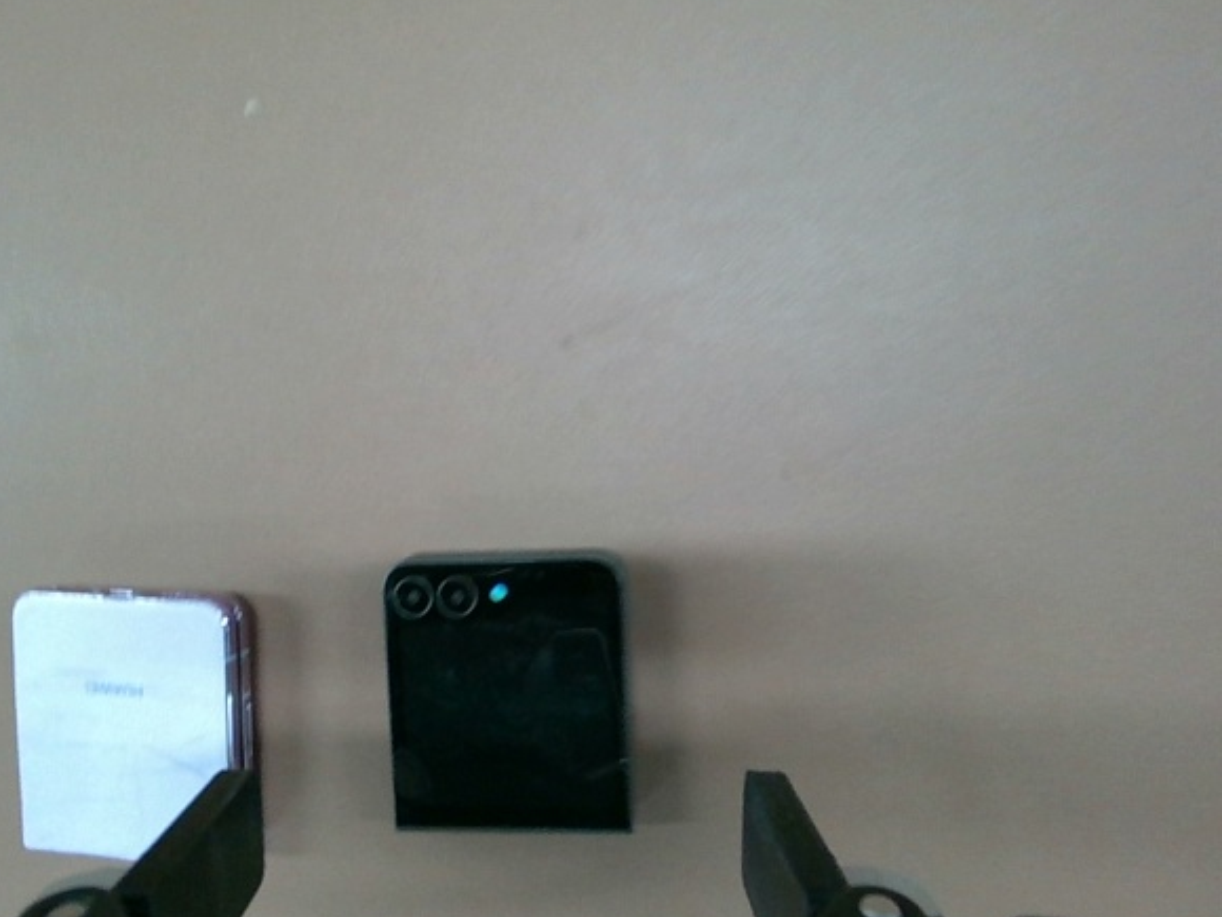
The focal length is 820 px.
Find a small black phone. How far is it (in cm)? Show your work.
Pixel: (508, 641)
Edge pixels: (503, 554), (510, 828)
Span in the image = √((510 − 503)² + (828 − 554)²) = 274 px
Physical span ≈ 8.1 cm
Distance from the camera = focal length × physical span / span in the image = 820 × 8.1 / 274 = 24.2 cm
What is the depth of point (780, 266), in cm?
23.4
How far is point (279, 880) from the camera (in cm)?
26.6
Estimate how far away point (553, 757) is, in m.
0.237
